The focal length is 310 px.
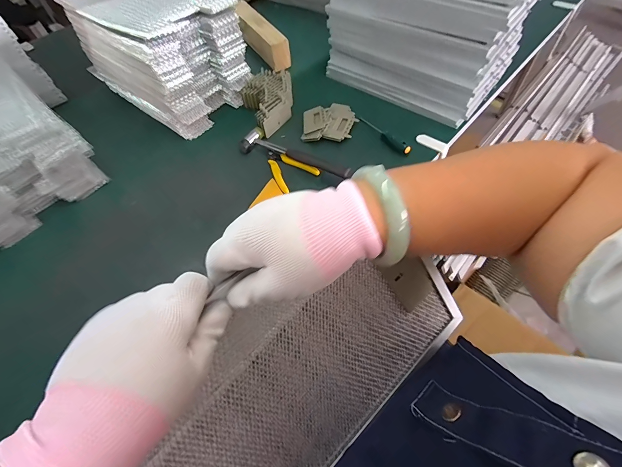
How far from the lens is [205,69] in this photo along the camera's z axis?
0.671 metres

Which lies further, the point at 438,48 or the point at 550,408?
the point at 438,48

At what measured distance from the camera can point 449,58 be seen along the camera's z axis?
572 mm

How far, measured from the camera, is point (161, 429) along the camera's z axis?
0.586 feet

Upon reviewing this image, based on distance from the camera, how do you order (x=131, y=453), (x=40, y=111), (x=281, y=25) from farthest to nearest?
(x=281, y=25) → (x=40, y=111) → (x=131, y=453)

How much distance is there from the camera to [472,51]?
0.538 meters

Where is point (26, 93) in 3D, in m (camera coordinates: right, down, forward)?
(-0.474, -0.233, 0.524)

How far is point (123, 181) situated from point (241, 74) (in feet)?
1.159

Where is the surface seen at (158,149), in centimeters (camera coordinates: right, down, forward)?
(-35.5, -19.5, 73.4)

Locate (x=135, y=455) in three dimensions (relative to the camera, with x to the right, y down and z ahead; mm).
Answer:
(-93, 118, 168)

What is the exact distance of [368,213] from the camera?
7.88 inches

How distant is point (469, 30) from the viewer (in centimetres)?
53.0

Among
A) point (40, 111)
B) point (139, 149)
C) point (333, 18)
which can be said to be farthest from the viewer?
point (139, 149)

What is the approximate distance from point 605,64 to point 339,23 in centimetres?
97.3

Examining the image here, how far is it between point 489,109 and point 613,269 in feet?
6.438

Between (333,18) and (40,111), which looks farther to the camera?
(333,18)

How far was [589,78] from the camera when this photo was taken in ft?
3.224

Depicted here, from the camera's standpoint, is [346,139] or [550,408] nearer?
[550,408]

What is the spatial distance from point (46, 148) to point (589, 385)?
0.705 m

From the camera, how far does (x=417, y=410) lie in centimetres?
23.0

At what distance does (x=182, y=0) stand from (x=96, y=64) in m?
0.279

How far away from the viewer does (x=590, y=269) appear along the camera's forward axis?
0.194 metres

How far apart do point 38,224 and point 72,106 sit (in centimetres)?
36.5
